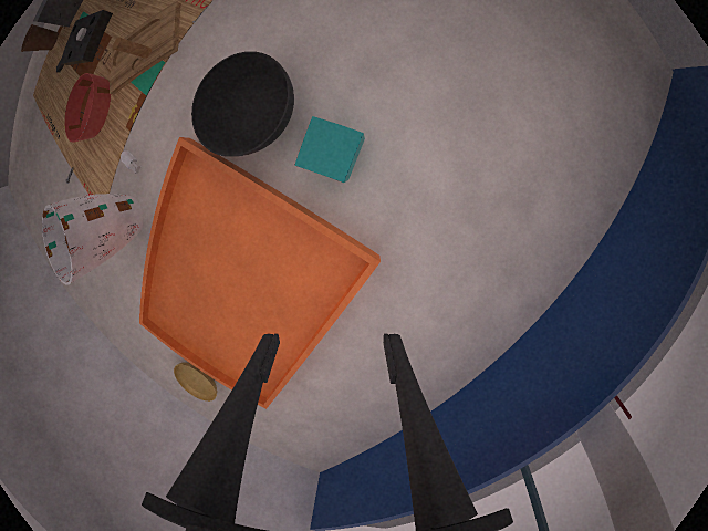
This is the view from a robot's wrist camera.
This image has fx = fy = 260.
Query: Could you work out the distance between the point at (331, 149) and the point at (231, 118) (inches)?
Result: 5.1 inches.
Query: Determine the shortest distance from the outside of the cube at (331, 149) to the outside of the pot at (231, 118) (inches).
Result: 0.9 inches.
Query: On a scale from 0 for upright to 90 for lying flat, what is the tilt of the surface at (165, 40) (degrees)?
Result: 90 deg.
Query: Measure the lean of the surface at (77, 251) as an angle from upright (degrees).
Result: 1 deg.
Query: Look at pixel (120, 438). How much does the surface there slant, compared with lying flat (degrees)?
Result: 90 deg.
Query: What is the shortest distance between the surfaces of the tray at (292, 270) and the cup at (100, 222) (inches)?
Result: 1.1 inches.
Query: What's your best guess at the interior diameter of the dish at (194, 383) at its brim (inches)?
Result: 3.6 inches.
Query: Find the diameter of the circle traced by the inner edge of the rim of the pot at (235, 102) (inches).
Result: 3.9 inches.
